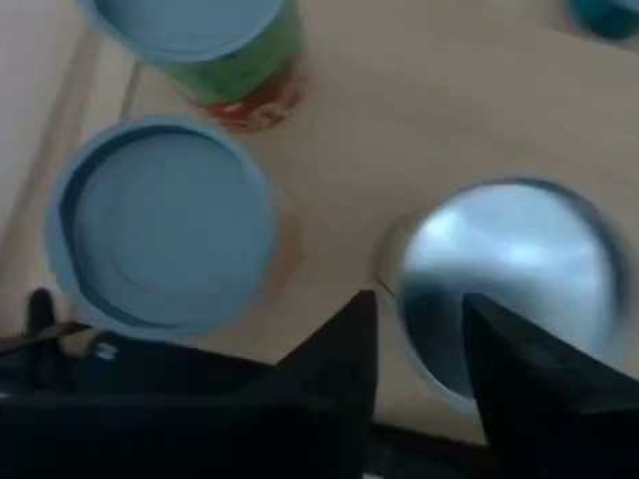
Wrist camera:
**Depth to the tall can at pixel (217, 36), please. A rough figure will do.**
131 mm

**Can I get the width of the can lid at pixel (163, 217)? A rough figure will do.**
61 mm

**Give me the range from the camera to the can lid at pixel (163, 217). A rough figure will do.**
130 mm

